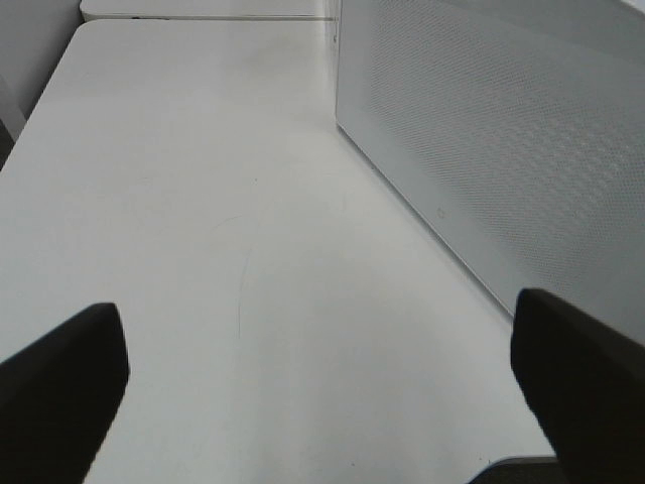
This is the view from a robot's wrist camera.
Input: Find the depth of pixel x=127, y=101. I need it in centimetres. No need to be exact. Write numbers in words.
Output: Fifty-eight centimetres
Input: Can you measure pixel x=476, y=309 to pixel x=489, y=232 in centimetres? No need to be exact. Write numbers in words.
Output: Seven centimetres
Input: Length of the straight line joining pixel x=129, y=219 and pixel x=376, y=143 in centimetres? No need to be exact. Write numbers in words.
Output: Twenty-five centimetres
Input: whats closer to the camera pixel x=376, y=143 or pixel x=489, y=232
Output: Pixel x=489, y=232
Input: Pixel x=34, y=249 to pixel x=567, y=340, how far in centimetres? No need to be exact. Write numbers in words.
Output: Forty-five centimetres
Input: Let me know the depth of pixel x=34, y=249. I need it in centimetres. No need to be exact. Write numbers in words.
Output: Forty-four centimetres
Input: How far does pixel x=476, y=309 lie from the point of view of this shot in centimetres? No need to be exact. Write numbers in words.
Output: Forty centimetres
Input: What distance separates pixel x=129, y=219 from the camera in centimetres? No need to be exact. Write numbers in words.
Output: Forty-six centimetres
